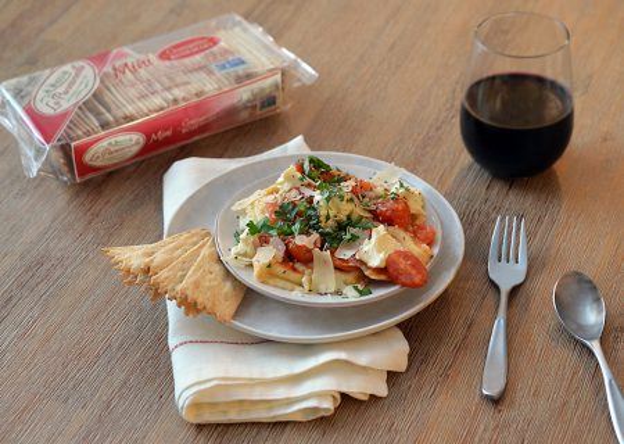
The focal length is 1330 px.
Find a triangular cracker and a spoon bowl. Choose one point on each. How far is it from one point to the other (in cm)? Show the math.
Triangular cracker: at (147, 254), depth ≈ 93.6 cm
Spoon bowl: at (580, 305), depth ≈ 94.1 cm
Gap across the image ≈ 30.8 cm
Depth gap = 94.1 − 93.6 = 0.5 cm
Straight-line distance = √(gap across the image² + depth gap²) = √(30.8² + 0.5²) = 30.8 cm
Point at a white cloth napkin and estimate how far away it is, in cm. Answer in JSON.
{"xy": [258, 361], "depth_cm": 90.0}
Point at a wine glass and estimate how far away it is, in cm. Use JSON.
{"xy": [517, 95], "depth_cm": 102.8}
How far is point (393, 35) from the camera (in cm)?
126.7
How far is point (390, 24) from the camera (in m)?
1.28
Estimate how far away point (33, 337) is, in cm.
94.2
